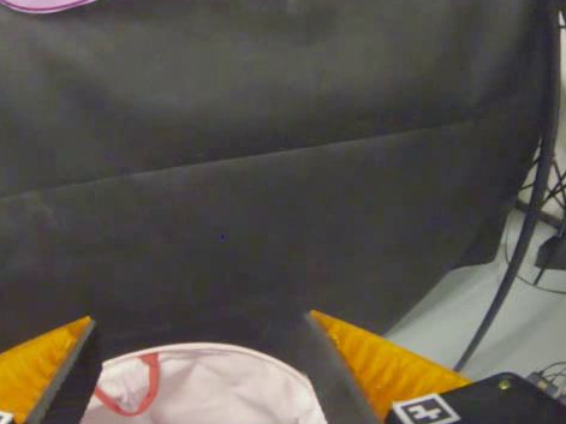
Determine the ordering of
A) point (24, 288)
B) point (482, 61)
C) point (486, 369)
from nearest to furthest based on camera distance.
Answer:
1. point (24, 288)
2. point (482, 61)
3. point (486, 369)

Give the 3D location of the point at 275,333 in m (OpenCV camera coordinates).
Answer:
(-0.004, 0.278, 0.749)

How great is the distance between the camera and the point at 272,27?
0.467 meters

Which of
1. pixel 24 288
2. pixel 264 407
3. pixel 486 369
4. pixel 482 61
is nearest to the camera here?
pixel 264 407

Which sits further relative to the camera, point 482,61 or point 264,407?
point 482,61

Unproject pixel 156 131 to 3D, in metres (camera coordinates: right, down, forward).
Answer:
(-0.166, -0.121, 0.482)

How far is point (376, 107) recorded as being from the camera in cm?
57.0

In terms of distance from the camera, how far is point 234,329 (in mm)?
706

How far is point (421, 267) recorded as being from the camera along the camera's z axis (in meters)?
0.823

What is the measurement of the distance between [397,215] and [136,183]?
46.0 centimetres

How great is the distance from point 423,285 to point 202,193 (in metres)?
0.625

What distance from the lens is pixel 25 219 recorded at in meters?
0.479

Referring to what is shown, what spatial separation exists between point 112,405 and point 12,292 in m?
0.294

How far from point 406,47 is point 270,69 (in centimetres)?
23.5

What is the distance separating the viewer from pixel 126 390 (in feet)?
1.439

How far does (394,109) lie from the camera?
583 millimetres

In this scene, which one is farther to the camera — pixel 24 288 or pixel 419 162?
pixel 419 162

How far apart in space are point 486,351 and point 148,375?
1.058 m

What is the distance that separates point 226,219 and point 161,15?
34.4cm

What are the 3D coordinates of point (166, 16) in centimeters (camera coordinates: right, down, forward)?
(-14.0, -28.6, 42.0)

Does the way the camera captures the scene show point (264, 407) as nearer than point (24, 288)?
Yes

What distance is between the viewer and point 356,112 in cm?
56.1

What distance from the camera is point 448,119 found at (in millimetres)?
636
